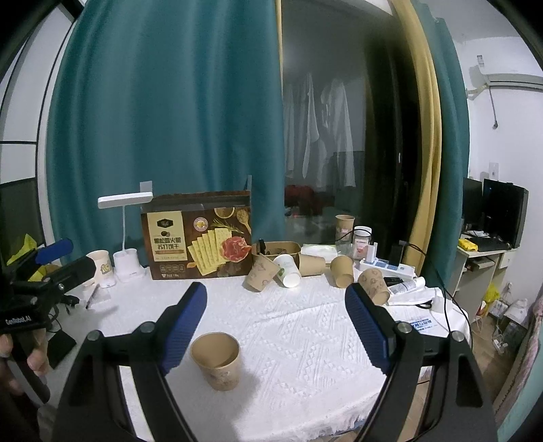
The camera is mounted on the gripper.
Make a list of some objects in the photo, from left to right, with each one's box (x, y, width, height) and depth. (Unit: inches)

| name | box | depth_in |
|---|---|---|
| white paper cup | [87, 250, 29, 38] | 19.5 |
| white desk lamp | [97, 191, 56, 90] | 22.1 |
| white paper cup | [113, 248, 30, 33] | 22.1 |
| brown cracker box | [141, 190, 112, 89] | 22.8 |
| brown paper cup | [190, 332, 51, 59] | 11.5 |
| brown paper cup | [245, 254, 36, 37] | 21.1 |
| white paper cup | [273, 254, 28, 34] | 22.1 |
| brown paper cup | [298, 254, 28, 22] | 23.9 |
| brown paper cup | [330, 255, 24, 33] | 22.2 |
| brown paper cup | [335, 215, 20, 27] | 29.5 |
| white plastic jar | [352, 226, 20, 34] | 27.5 |
| brown paper cup | [358, 269, 32, 36] | 18.7 |
| white power strip | [358, 258, 58, 21] | 22.2 |
| white tube | [389, 277, 36, 18] | 19.1 |

